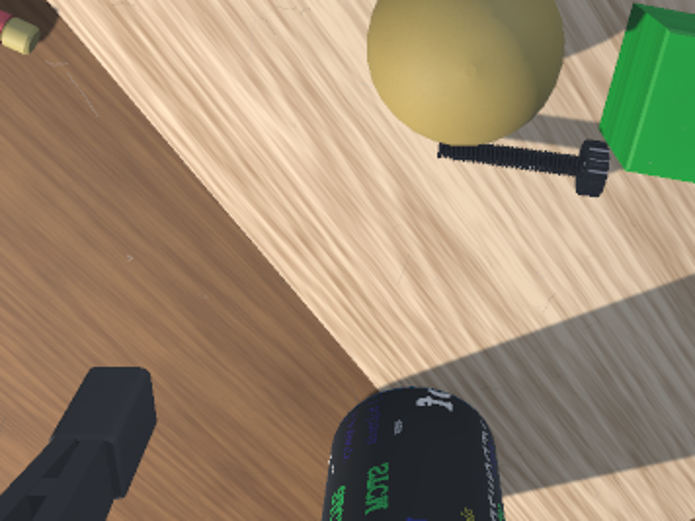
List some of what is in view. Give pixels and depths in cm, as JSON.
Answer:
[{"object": "ball", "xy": [465, 45], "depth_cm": 23.1}, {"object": "bolt", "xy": [539, 160], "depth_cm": 29.1}]

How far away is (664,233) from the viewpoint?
1.027 ft

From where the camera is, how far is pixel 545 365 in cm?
34.1

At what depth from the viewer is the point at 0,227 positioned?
33.1 centimetres

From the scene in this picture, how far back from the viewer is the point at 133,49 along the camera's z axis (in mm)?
297

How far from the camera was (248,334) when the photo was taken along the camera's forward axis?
1.128 ft

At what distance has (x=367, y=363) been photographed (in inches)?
13.61

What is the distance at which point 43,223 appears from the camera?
0.329 metres
